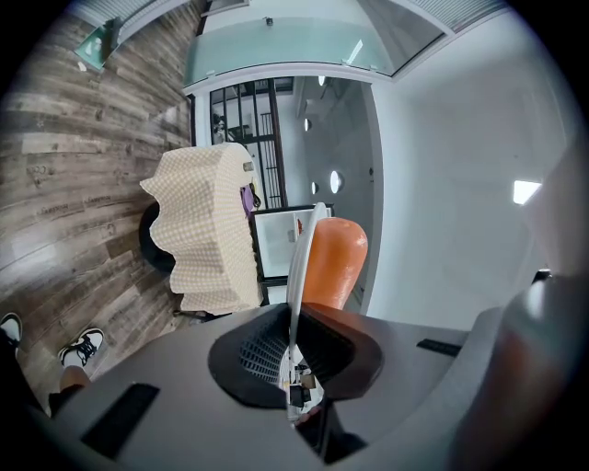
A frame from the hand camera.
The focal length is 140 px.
* **farther target (the point at 213,299, the point at 215,210):** the point at 213,299
* **farther target (the point at 390,292, the point at 215,224):** the point at 390,292
* **farther target (the point at 181,271, the point at 377,235):** the point at 377,235
* **the point at 386,276 z distance from camera:** 174 cm
* **real distance the point at 386,276 to the point at 215,210:** 217 cm
* **range the point at 213,299 to the point at 181,271:** 18 cm
* **the point at 215,224–the point at 390,292 distance:** 248 cm
